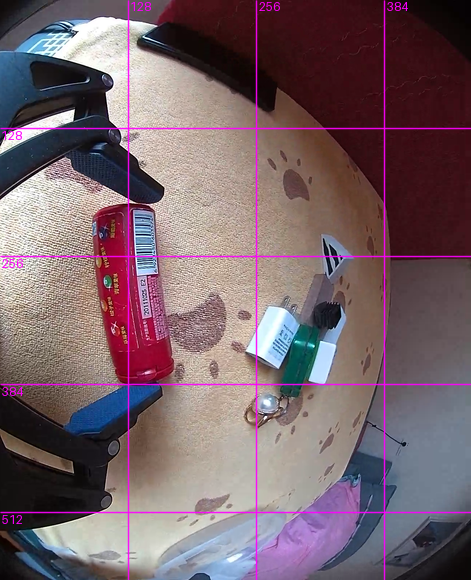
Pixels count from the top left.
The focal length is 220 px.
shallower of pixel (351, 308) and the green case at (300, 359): green case at (300, 359)
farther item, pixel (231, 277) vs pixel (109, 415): pixel (231, 277)
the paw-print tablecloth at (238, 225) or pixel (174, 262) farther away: paw-print tablecloth at (238, 225)
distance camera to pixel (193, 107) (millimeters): 136
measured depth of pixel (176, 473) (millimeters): 138
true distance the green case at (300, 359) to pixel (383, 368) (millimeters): 1612
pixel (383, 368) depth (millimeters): 1240
